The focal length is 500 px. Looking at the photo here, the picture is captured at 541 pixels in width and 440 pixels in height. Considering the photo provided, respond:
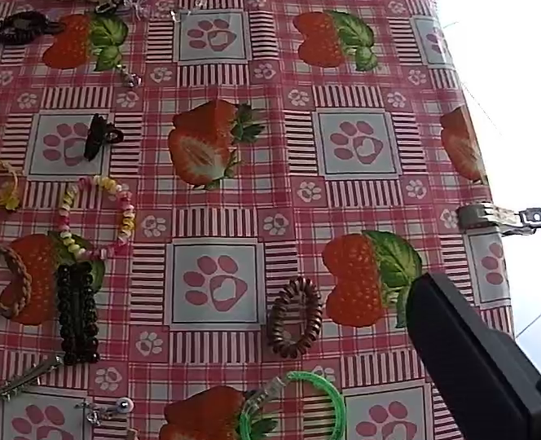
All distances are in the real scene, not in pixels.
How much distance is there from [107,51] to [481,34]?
1227mm

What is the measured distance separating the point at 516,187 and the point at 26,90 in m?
1.114

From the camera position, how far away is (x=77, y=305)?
35.4cm

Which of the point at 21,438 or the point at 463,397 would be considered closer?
the point at 463,397

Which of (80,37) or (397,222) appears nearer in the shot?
(397,222)

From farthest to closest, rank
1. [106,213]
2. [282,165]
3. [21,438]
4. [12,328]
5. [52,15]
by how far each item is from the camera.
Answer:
[52,15]
[282,165]
[106,213]
[12,328]
[21,438]

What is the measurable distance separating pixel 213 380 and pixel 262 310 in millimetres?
65

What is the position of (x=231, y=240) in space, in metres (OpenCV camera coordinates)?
(-0.030, 0.016, 0.393)

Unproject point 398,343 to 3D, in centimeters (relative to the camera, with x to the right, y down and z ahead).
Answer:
(10.2, 9.8, 37.9)

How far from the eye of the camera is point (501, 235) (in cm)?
42.8

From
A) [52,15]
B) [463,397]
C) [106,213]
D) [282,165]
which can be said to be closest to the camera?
[463,397]

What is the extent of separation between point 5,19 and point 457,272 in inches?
19.94

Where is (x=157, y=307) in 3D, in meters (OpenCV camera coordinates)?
(-0.083, 0.067, 0.368)

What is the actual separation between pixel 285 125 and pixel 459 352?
1.175 feet

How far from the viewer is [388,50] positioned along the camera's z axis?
1.588 feet

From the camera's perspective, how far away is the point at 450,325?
0.099 meters

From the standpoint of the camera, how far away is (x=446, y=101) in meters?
0.470

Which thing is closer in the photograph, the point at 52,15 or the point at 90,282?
the point at 90,282

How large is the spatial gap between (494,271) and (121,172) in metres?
0.334

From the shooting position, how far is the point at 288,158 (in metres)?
0.425

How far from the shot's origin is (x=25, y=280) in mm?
354

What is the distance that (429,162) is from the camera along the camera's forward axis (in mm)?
442

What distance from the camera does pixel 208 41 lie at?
462mm
